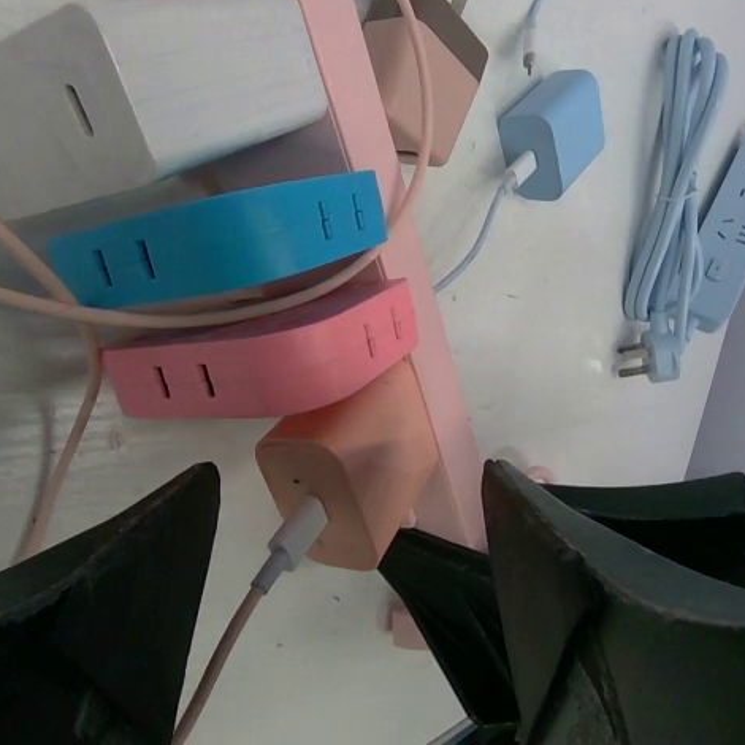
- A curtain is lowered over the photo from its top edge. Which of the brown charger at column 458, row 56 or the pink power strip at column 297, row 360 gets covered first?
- the brown charger
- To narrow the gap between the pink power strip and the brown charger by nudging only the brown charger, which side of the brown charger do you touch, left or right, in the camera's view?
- right
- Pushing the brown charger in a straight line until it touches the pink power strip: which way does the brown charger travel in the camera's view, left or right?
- left
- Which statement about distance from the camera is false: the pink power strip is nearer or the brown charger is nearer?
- the brown charger is nearer
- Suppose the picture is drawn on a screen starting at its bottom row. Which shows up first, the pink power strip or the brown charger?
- the pink power strip
